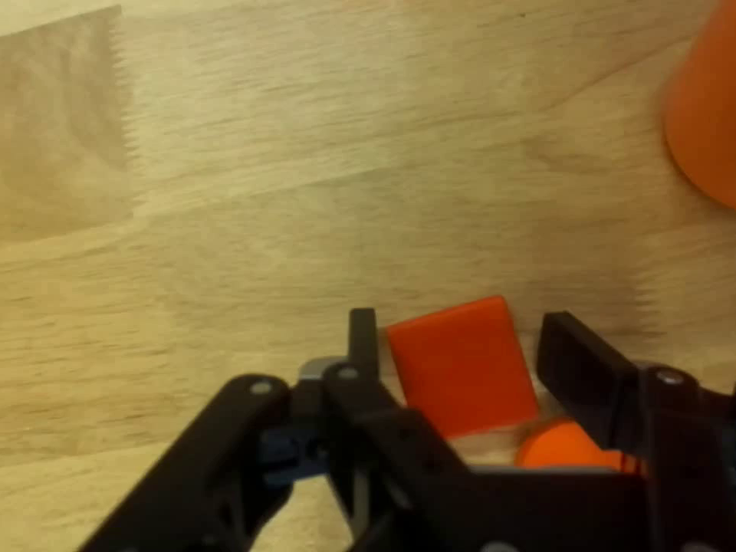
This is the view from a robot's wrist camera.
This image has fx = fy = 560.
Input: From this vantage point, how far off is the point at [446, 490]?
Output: 0.082 m
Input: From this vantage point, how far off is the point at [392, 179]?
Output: 0.179 m
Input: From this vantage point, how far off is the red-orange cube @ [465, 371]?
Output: 0.145 m
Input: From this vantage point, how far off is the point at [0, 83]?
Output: 0.201 m
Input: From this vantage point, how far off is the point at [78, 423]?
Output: 0.189 m
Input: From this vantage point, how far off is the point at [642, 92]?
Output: 0.171 m
